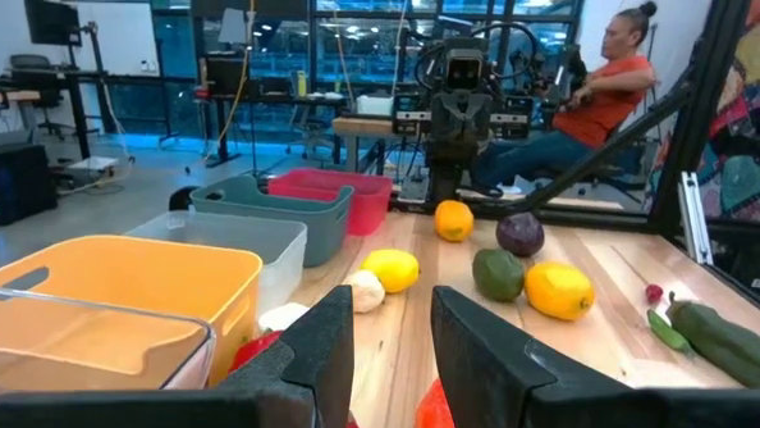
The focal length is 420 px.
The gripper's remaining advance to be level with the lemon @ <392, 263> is 332 mm.
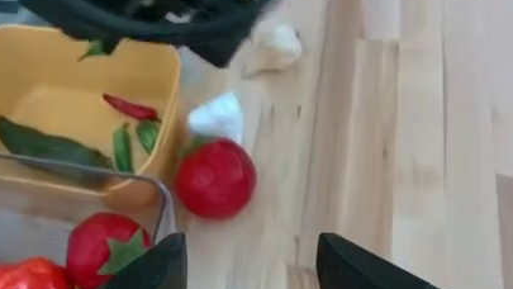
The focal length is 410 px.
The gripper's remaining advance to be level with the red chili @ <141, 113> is 316 mm.
